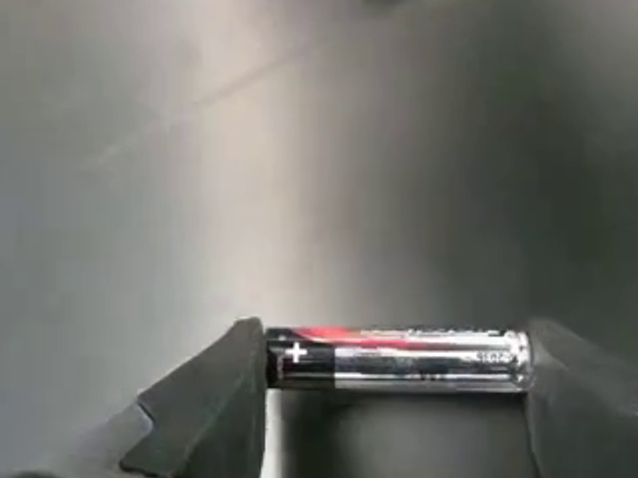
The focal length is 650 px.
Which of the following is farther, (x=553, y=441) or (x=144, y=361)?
(x=144, y=361)

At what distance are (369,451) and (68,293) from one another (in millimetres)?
75

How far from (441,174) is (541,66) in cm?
3.6

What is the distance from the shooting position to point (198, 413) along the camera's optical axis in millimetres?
72

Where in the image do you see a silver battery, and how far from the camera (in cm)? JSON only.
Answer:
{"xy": [397, 359], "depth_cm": 10.5}

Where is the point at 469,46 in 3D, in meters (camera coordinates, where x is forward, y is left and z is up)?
(0.152, -0.036, 0.046)

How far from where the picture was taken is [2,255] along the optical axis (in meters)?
0.151

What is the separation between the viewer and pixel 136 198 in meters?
0.151

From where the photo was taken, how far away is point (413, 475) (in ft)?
0.373

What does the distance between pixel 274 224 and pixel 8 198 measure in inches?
2.69

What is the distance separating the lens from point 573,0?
15.2 cm

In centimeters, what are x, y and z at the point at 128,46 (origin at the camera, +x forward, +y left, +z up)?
(17.3, 5.1, 5.1)

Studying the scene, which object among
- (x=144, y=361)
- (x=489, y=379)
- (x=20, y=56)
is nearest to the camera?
(x=489, y=379)

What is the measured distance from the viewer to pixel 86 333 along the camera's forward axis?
139mm

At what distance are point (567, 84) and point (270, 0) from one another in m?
0.079

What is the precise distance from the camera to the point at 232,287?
136 millimetres

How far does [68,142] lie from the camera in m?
0.163

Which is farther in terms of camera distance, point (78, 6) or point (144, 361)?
point (78, 6)
